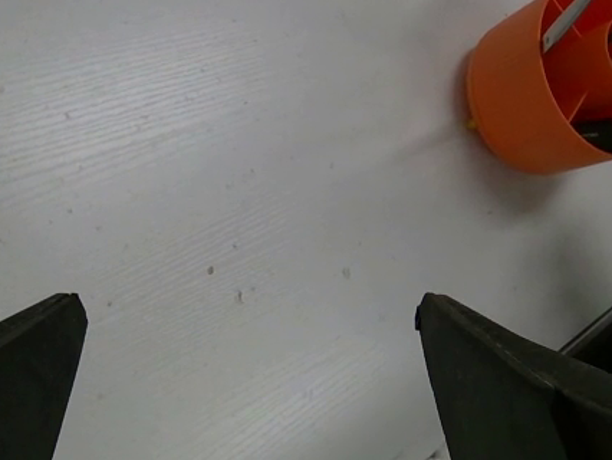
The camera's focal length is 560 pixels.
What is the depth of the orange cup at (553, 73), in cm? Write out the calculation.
True span: about 13.5 cm
Edges: (529, 4), (585, 164)
Span in pixels = sqrt((585 - 529)^2 + (164 - 4)^2) = 170 px
Distance = focal length * true span / span in pixels = 560 * 13.5 / 170 = 44.5 cm
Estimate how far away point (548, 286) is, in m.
0.521
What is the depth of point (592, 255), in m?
0.555
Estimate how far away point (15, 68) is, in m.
0.344
